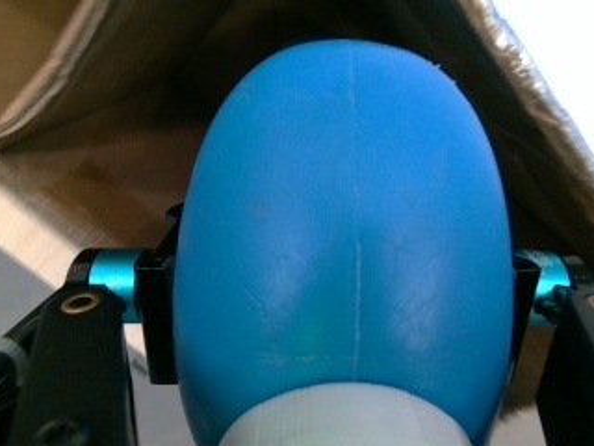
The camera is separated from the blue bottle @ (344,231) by 6.7 centimetres.
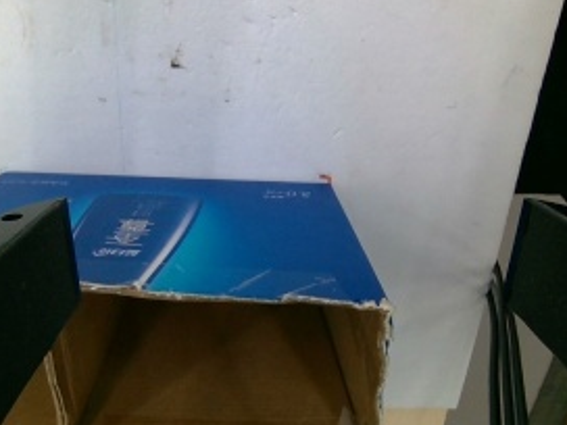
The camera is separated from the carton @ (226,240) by 23.5 centimetres.
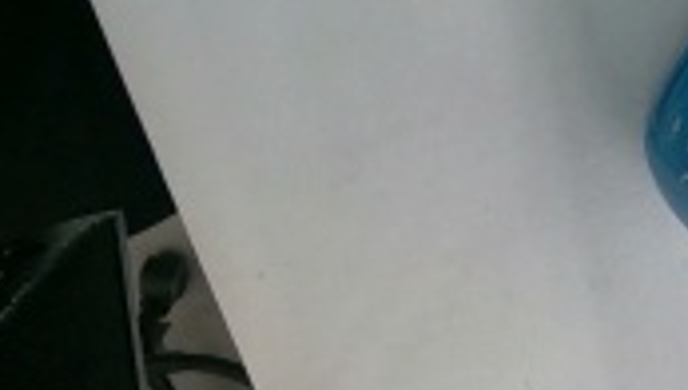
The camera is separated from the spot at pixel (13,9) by 33.3 centimetres.
